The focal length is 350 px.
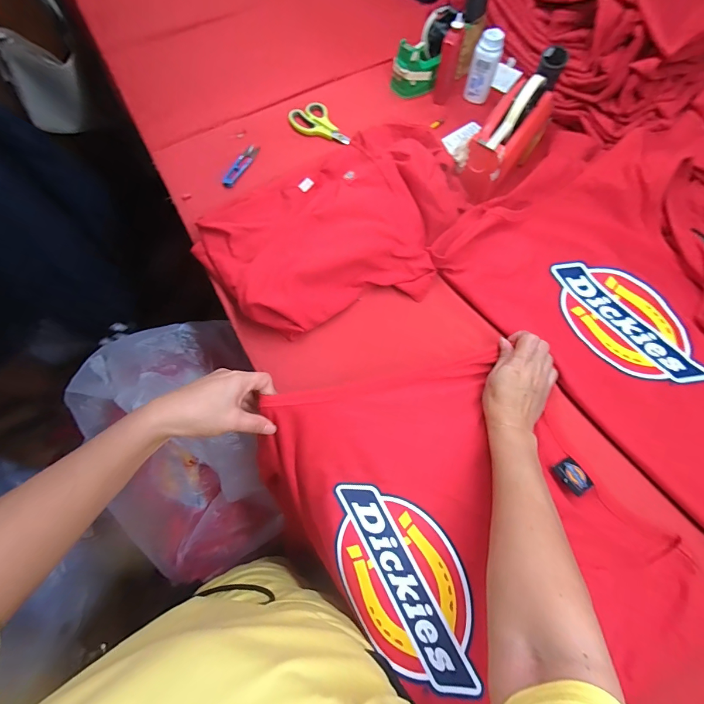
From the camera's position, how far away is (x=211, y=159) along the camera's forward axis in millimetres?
598

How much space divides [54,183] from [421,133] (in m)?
1.02

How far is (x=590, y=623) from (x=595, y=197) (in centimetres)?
55.2

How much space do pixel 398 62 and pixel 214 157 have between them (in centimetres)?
37.2

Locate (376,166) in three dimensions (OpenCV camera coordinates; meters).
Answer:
(0.038, -0.281, 0.534)

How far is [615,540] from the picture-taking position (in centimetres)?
39.9

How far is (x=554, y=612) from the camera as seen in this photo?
0.26m

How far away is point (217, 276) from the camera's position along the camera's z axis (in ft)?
1.67

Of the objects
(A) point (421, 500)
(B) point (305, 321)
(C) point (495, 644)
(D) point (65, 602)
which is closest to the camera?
(C) point (495, 644)

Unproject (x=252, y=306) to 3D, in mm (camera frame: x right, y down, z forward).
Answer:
(-130, -60, 463)

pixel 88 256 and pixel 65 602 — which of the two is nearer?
pixel 65 602

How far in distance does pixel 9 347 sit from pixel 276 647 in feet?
4.69

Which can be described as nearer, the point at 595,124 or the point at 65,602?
the point at 595,124

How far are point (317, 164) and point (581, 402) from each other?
533 millimetres

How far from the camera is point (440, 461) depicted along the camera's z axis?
0.43 m

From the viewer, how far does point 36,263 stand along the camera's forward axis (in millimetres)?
1061

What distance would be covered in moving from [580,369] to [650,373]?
3.46 inches

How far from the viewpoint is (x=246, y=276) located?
1.574 ft

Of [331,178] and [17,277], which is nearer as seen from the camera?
[331,178]

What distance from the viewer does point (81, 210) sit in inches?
42.99

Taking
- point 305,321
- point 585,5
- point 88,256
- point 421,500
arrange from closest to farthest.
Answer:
1. point 421,500
2. point 305,321
3. point 585,5
4. point 88,256

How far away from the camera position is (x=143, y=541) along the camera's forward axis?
0.70 m

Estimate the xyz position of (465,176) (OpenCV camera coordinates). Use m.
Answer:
(0.175, -0.270, 0.541)
